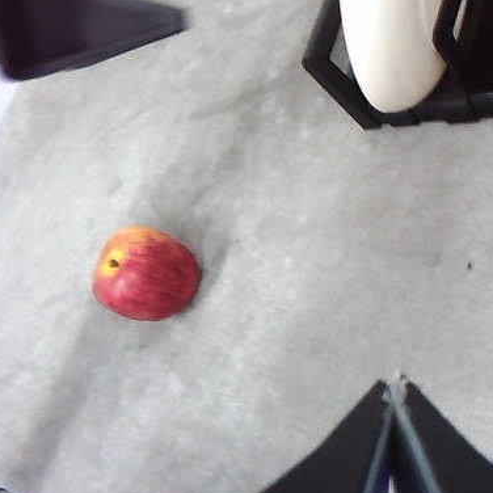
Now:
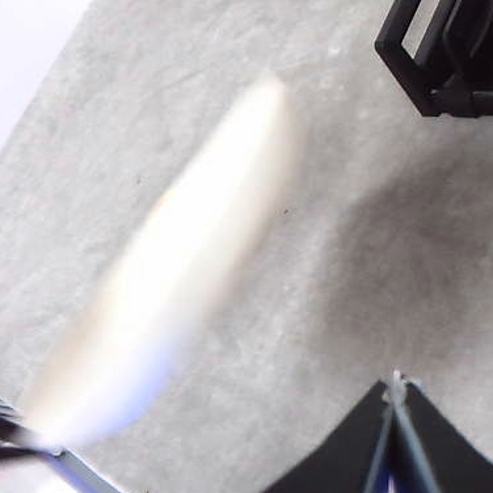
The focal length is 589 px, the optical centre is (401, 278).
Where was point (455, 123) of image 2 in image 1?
[396, 133]
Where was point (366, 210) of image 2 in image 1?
[316, 231]
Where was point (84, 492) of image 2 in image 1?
out of view
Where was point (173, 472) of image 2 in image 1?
out of view
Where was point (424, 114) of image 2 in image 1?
[364, 128]
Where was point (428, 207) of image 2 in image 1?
[377, 221]
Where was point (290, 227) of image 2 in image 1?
[243, 257]
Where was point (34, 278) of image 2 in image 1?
out of view
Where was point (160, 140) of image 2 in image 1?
[110, 183]
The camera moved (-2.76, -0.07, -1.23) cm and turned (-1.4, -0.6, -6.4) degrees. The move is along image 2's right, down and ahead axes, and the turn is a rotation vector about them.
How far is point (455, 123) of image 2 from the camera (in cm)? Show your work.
Match in image 1: (396, 133)
Lens distortion: small
Without the rotation = (396, 133) rotated by (1.4, 0.6, 6.4) degrees = (419, 118)
Parallax in x = 419 − 455 = -36 px
Pixels from centre = 419 − 401 = 18 px
Depth = (focal length × move right − pixels from centre × move ahead) ÷ parallax = (589 × (-2.76) − 18 × (-1.23)) ÷ (-36) = (-1625.64 − (-22.14)) ÷ (-36) = -1603.5 ÷ (-36) = 44.5 cm
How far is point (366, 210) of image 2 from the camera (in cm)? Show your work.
Match in image 1: (316, 231)
Lens distortion: small
Without the rotation = (316, 231) rotated by (1.4, 0.6, 6.4) degrees = (329, 208)
Parallax in x = 329 − 366 = -37 px
Pixels from centre = 329 − 401 = -72 px
Depth = (focal length × move right − pixels from centre × move ahead) ÷ parallax = (589 × (-2.76) − (-72) × (-1.23)) ÷ (-37) = (-1625.64 − 88.56) ÷ (-37) = -1714.2 ÷ (-37) = 46.3 cm
